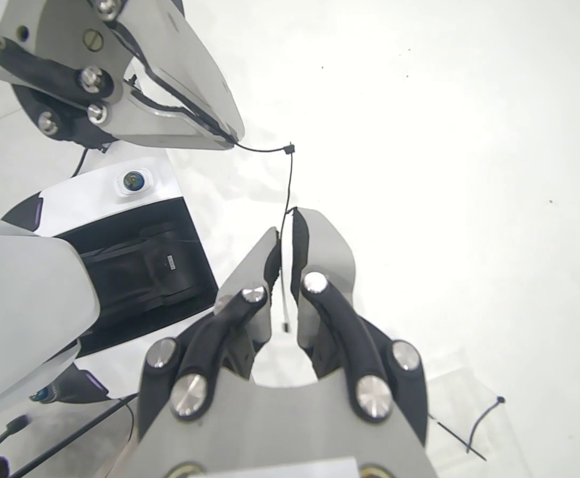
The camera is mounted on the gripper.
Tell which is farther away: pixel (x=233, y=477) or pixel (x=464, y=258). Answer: pixel (x=464, y=258)
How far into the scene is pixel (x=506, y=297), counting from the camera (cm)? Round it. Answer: 26 cm
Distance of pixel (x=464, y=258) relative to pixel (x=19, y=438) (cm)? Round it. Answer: 174 cm
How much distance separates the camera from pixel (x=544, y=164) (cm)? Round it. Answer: 25 cm
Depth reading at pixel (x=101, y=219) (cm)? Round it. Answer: 59 cm
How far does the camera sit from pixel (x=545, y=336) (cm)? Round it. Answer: 26 cm
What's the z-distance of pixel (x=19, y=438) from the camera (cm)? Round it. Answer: 101 cm
